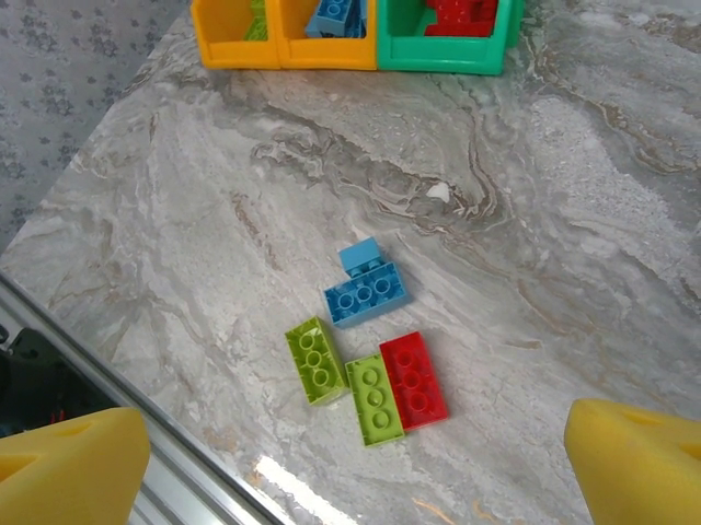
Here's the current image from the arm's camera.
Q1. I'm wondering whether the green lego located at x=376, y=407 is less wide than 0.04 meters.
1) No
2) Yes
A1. 2

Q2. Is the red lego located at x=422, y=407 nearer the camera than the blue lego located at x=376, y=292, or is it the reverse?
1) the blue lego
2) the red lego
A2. 2

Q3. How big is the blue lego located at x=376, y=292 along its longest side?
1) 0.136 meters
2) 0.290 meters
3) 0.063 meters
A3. 3

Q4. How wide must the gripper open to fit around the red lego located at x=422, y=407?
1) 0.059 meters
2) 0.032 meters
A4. 2

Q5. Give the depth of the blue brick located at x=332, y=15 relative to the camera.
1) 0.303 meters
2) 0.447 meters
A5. 2

